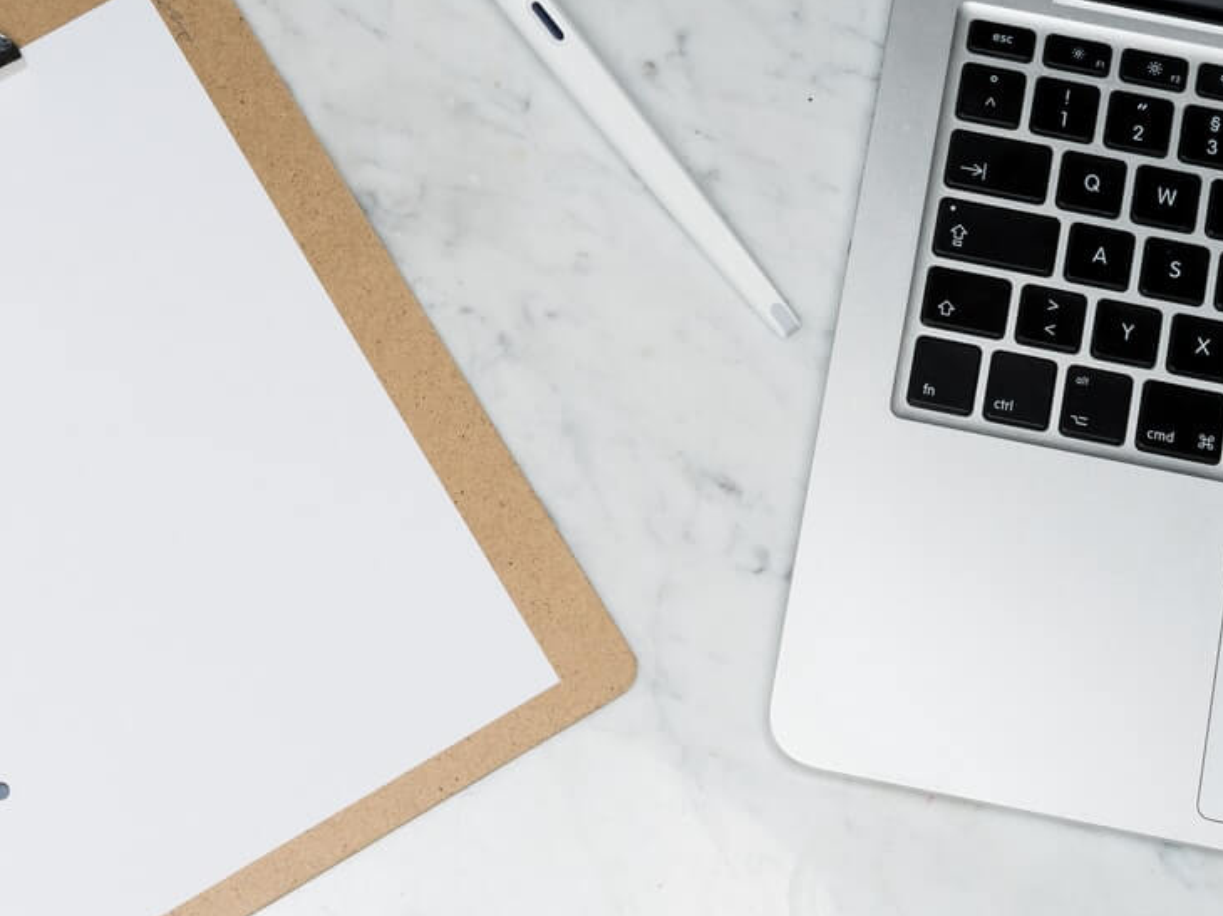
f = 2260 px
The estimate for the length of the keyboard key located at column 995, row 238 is 3cm.
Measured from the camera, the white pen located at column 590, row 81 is 56cm away.
